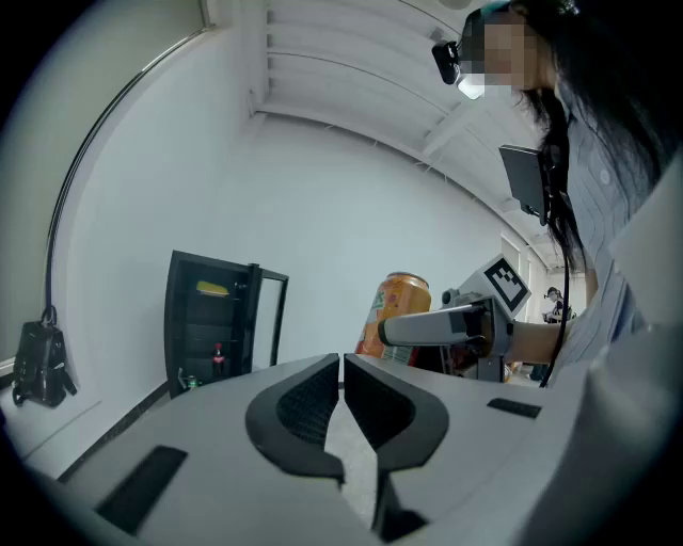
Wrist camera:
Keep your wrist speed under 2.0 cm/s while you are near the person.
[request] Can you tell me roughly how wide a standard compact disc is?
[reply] A standard compact disc is 12 centimetres across.
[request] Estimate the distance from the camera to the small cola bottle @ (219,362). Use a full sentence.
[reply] The small cola bottle @ (219,362) is at a depth of 0.65 m.
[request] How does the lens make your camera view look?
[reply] fisheye, with curved lines and dark corners
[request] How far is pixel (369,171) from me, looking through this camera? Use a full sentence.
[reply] Relative to the camera, pixel (369,171) sits at a depth of 1.55 m.
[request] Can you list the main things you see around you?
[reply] orange can, black cabinet, black backpack, person, grippers, black-and-white marker
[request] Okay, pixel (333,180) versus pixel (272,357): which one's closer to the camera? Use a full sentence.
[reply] Comparing pixel (333,180) and pixel (272,357), the smaller distance from the camera belongs to pixel (272,357).
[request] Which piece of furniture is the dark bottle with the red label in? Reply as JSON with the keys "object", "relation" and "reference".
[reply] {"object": "dark bottle with red label", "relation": "in", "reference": "black cabinet"}
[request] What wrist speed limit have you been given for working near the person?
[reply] 2.0 cm/s
